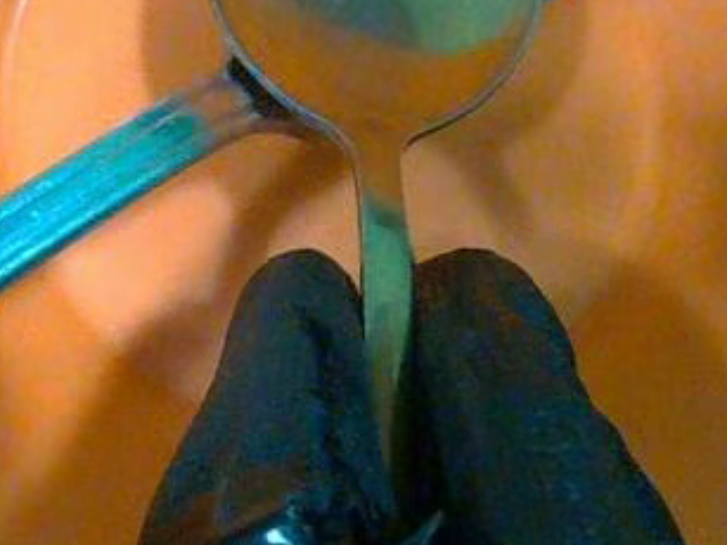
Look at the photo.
For this photo, is the surface at (567, 105) or the surface at (247, 344) closer to the camera?
Answer:
surface at (247, 344)
Which one's further back, the surface at (226, 148) or the surface at (285, 332)?
Answer:
surface at (226, 148)
Estimate the camera's range to the surface at (444, 463). I need it in mm. Leave out the unit.
Answer:
69
For this image, determine the depth of the surface at (178, 273). I need it in mm. Leave out the unit.
Answer:
124
How far is the surface at (567, 105) away from the surface at (247, 344), in mm? Leave out the unit.
Answer:
75
How far apart, point to point, are the surface at (413, 129) and the surface at (444, 463), in mm? Leave out the unit.
Answer:
51
If I'm looking through this camera, how far away is the surface at (413, 129), in mm? Leave out the unit.
Answer:
111
